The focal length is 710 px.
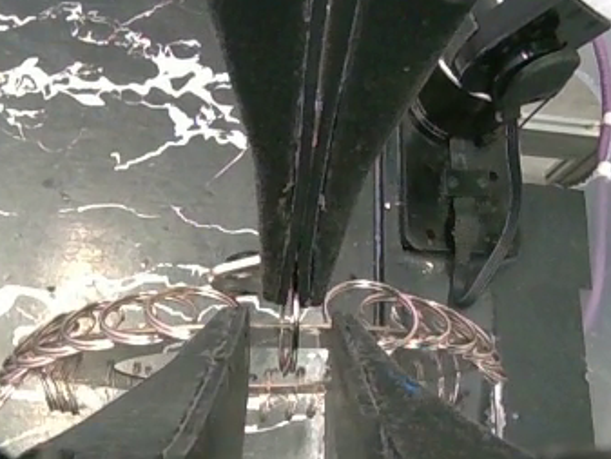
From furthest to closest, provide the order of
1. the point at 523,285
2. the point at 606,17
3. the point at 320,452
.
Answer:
1. the point at 523,285
2. the point at 320,452
3. the point at 606,17

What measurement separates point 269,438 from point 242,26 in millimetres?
302

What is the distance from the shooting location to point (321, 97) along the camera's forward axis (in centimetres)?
10.4

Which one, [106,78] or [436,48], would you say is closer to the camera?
[436,48]

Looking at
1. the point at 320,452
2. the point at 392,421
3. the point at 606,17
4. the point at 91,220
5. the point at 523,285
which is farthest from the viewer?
the point at 523,285

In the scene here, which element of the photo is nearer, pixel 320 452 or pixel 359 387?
pixel 359 387

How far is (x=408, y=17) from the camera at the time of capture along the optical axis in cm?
9.2

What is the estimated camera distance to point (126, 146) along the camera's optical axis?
0.41m

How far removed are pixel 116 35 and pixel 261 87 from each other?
360 millimetres

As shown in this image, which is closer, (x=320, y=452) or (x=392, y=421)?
(x=392, y=421)

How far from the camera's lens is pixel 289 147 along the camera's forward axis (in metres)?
0.11

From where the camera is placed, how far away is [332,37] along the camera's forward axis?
9.6cm

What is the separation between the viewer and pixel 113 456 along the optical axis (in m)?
0.07

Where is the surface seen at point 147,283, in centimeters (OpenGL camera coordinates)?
(-8.5, -2.9, -38.2)

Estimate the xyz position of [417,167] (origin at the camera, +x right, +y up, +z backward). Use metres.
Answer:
(0.067, 0.037, -0.425)

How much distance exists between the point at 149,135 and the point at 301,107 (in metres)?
0.32

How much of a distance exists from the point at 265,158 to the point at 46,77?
1.129ft

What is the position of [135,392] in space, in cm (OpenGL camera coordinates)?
(-2.3, -2.2, -9.6)

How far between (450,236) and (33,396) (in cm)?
24.2

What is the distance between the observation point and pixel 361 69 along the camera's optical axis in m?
0.10

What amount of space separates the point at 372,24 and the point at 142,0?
0.39 m

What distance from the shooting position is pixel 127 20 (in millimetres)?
436

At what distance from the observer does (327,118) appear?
4.21 inches
